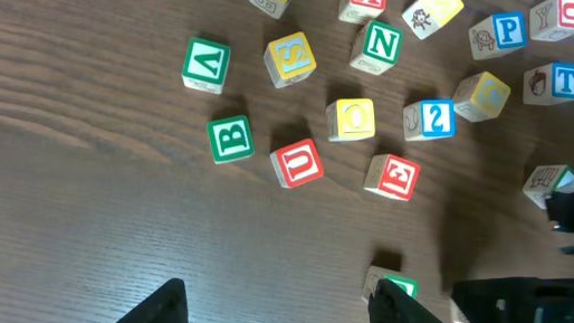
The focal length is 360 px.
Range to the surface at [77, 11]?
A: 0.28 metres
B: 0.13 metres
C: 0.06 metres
A
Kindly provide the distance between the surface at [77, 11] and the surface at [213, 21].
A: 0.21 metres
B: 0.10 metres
B
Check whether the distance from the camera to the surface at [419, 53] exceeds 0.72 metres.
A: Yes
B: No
B
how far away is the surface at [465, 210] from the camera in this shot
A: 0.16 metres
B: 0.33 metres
B
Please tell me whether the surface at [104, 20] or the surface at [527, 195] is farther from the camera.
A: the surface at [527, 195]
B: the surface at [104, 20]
A
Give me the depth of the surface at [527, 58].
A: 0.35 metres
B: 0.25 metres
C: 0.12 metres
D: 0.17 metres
A
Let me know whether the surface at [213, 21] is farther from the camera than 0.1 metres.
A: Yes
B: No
A
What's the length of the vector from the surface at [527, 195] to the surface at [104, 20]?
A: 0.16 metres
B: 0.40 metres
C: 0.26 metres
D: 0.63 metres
B
